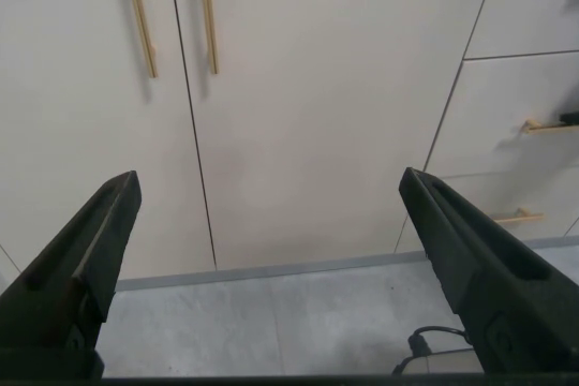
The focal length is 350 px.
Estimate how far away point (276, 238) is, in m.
0.719
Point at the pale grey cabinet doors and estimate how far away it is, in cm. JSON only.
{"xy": [322, 128], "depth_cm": 56.0}
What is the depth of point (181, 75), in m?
0.480
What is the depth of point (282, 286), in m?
0.855
